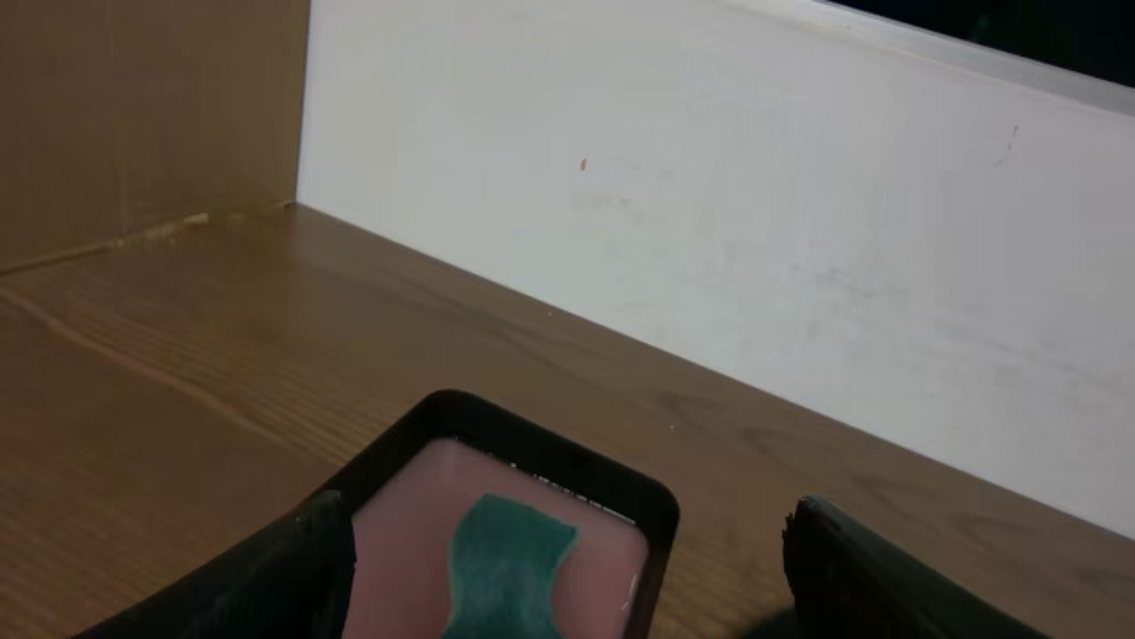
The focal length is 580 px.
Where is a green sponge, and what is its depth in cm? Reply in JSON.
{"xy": [509, 547], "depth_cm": 31.8}
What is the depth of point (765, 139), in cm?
54.5
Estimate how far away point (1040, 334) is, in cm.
53.5
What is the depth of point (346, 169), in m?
0.69
